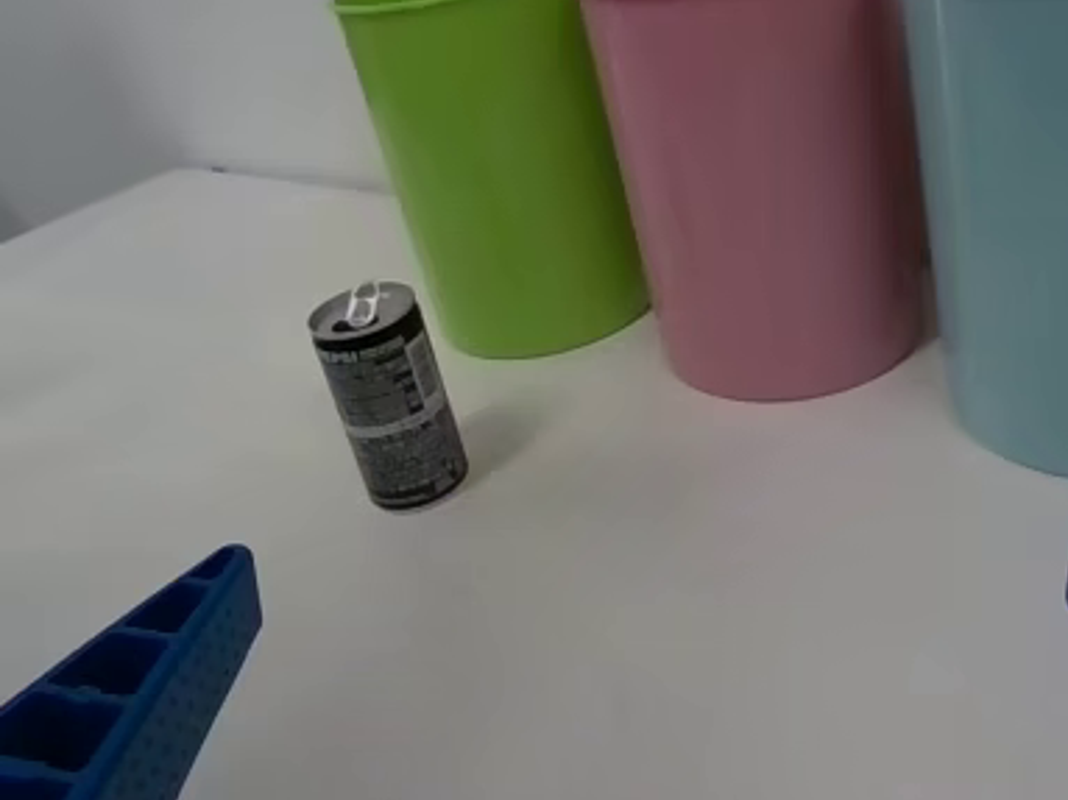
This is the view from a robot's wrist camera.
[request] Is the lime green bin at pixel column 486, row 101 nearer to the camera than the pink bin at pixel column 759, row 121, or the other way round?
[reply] the pink bin
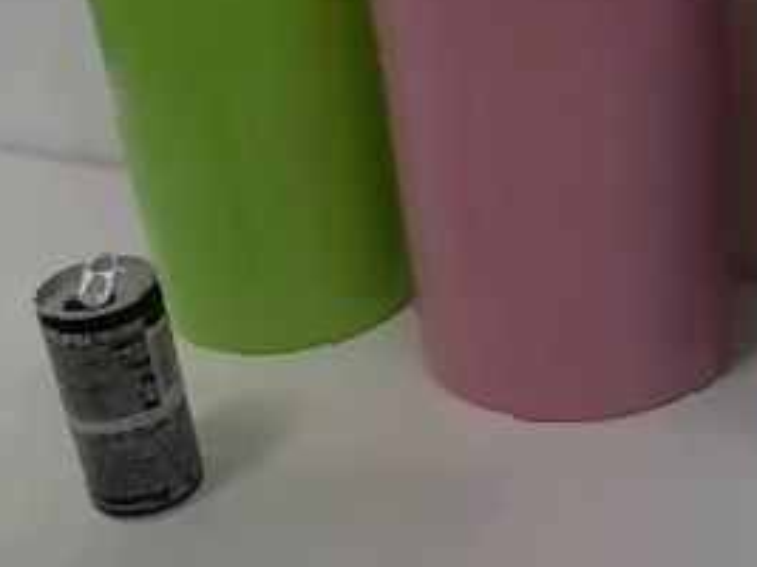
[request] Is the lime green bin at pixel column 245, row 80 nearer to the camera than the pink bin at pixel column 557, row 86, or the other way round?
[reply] the pink bin
